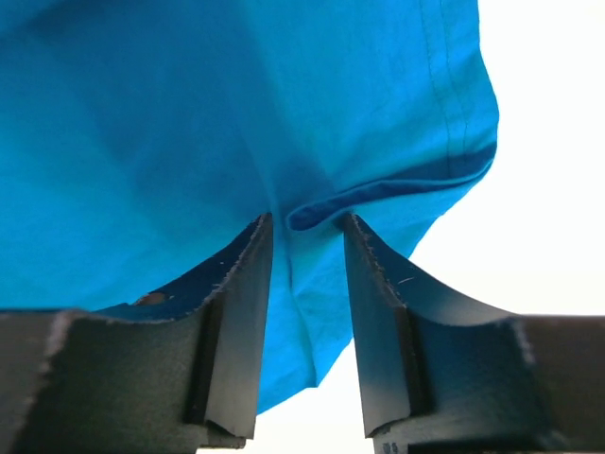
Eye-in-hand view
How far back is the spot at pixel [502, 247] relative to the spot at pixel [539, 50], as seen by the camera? by 44 millimeters
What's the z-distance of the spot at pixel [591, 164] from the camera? Maybe 174 millimeters.
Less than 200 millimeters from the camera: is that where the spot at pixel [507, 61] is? Yep.
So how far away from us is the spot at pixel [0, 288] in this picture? I'd say 141 millimeters.
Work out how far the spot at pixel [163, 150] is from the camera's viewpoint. Approximately 131 millimeters.
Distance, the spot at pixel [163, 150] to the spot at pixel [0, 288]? Estimated: 85 millimeters.
